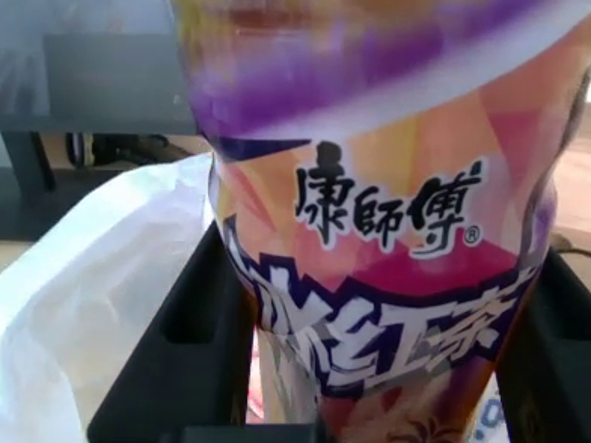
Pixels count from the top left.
Which is at less depth: point (x=487, y=312) or point (x=61, y=29)? point (x=487, y=312)
How far is point (x=287, y=178) from where the picture was taken? 6.6 cm
Could you check if point (x=486, y=366) is closer to the camera than 20 cm? Write 1 for yes and 0 for no. 1
Please compute the straight-line distance between point (x=487, y=312) and point (x=61, y=29). 55.1 cm
How far away from the viewer does point (x=278, y=306) sit? 8.2 cm
